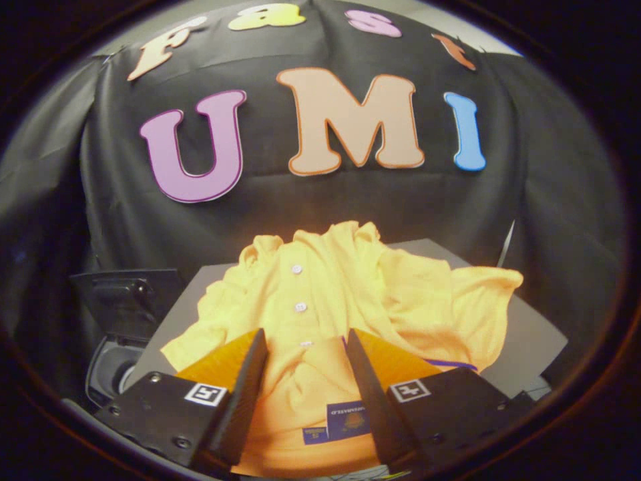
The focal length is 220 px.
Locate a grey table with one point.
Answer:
[529,337]

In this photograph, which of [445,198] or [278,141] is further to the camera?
[445,198]

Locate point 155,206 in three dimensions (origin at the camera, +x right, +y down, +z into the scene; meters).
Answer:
(-0.438, -0.112, 0.459)

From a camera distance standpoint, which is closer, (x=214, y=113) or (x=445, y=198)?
(x=214, y=113)

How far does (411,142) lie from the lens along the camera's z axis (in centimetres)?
43.8

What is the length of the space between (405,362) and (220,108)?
1.783ft

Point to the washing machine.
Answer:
(109,371)

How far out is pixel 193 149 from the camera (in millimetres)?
406

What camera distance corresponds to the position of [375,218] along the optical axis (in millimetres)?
518

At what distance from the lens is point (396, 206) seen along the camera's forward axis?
1.676ft

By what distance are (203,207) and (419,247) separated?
480 millimetres

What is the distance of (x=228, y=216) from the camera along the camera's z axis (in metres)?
0.489

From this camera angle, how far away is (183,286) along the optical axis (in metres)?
0.313

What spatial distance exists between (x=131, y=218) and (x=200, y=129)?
352mm

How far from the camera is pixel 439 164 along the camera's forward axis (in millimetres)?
476

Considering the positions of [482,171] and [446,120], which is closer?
[446,120]

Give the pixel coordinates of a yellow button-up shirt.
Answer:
[346,287]

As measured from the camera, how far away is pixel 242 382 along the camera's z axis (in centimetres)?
7.3

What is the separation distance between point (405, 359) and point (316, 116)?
1.548ft

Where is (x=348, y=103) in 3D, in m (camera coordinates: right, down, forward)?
(0.063, -0.337, 0.378)
